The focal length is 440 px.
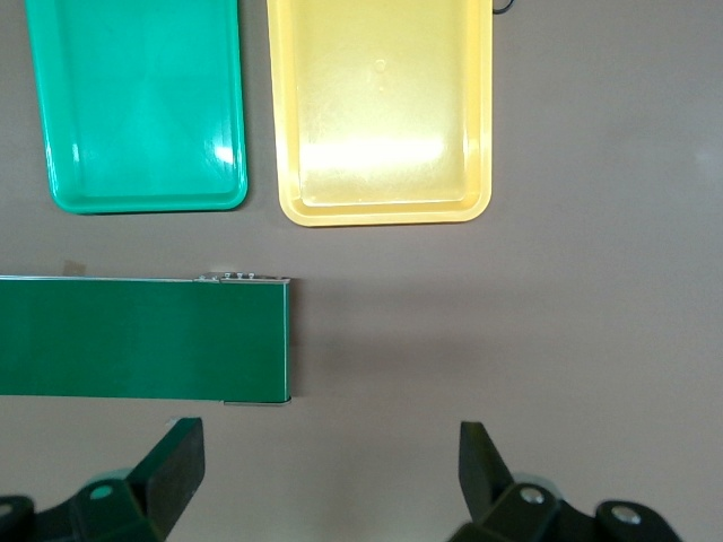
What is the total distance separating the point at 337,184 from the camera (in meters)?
0.565

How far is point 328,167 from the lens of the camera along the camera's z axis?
56.2cm

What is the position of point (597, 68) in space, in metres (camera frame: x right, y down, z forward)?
(0.290, -0.255, 0.540)

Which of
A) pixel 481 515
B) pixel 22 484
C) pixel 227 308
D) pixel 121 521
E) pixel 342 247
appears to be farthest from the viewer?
pixel 22 484

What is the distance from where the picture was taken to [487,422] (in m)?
0.610

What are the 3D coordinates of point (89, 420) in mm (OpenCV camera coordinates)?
(-392, 211, 618)

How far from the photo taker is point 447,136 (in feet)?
1.820

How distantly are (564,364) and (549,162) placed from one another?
0.895 feet

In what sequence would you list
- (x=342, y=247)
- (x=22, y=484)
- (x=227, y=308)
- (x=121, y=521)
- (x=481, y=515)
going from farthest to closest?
(x=22, y=484) → (x=342, y=247) → (x=227, y=308) → (x=481, y=515) → (x=121, y=521)

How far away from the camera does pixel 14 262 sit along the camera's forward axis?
0.589 meters

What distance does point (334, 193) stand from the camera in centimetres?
56.7

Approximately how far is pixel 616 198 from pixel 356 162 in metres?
0.340

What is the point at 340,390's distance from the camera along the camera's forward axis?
60.6 cm

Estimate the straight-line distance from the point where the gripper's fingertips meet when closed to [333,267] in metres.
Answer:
0.424

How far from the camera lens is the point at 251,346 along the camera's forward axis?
0.531m

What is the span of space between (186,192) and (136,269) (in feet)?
0.418

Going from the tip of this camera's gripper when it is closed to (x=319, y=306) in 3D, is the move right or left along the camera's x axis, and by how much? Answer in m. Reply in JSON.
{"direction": "left", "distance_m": 0.050}

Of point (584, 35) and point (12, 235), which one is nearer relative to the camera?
point (584, 35)

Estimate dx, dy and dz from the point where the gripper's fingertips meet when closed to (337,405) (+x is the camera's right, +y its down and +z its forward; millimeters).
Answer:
(-27, 126, 446)

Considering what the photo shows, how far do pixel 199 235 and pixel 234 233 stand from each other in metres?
0.047

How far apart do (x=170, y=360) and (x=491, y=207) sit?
1.473 feet

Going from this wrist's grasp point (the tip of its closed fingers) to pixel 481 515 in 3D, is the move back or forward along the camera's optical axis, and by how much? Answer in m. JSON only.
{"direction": "back", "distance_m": 0.048}

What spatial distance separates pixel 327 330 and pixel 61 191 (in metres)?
0.385

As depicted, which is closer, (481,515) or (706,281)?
(481,515)

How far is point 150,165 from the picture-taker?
1.854 ft

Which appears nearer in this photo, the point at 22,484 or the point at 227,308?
the point at 227,308

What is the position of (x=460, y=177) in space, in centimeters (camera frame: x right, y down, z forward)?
(12.4, -12.2, 56.2)
